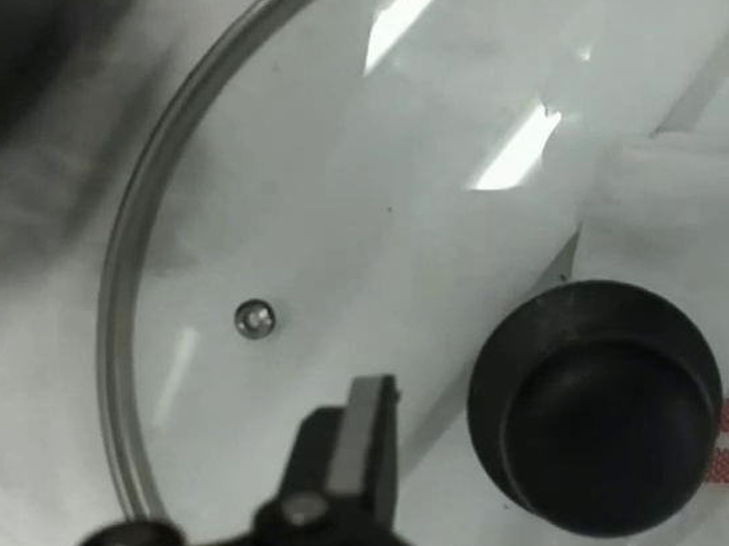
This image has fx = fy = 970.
The direction the black knob must move sideways to be horizontally centred in the image is left.
The way the lid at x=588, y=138 must go, vertically in the frame, to land at the black knob is down.
